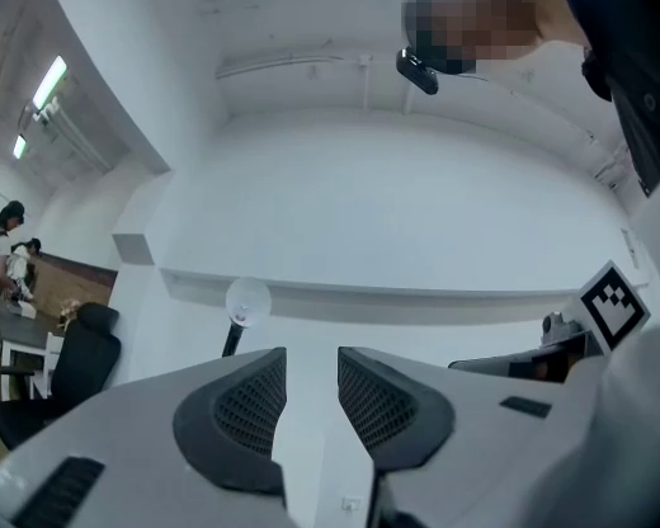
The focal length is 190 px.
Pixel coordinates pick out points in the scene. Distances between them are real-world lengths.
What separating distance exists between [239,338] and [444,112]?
2.206 meters

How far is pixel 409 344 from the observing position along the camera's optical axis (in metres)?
0.895

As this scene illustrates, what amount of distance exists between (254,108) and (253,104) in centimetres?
3.9

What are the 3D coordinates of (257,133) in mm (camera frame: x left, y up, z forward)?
(577, 1056, 1288)

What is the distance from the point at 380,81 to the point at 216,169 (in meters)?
1.438

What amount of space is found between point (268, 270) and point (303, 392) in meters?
0.610

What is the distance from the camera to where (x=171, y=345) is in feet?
2.850

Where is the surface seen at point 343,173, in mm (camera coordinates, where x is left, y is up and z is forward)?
(-86, 550, 1091)

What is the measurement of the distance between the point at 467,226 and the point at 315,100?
5.010 feet

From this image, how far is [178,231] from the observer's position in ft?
3.178

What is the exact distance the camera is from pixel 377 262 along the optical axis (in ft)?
2.899

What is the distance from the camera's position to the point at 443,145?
1.210 m

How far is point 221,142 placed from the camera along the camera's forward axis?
127.2cm

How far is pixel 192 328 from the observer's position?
3.000 feet

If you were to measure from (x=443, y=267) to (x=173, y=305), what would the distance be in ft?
5.049

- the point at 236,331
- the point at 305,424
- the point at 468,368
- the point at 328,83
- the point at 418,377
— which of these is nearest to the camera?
the point at 418,377

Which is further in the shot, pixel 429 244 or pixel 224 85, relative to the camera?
pixel 224 85

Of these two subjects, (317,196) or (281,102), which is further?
(281,102)

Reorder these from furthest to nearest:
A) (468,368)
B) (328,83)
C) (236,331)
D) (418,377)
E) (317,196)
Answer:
(328,83), (317,196), (236,331), (468,368), (418,377)

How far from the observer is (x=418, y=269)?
86.7cm

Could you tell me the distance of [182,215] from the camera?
1011mm

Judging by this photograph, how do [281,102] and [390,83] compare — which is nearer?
[390,83]

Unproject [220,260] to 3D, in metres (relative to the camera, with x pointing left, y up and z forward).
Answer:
(0.565, 0.013, 0.895)
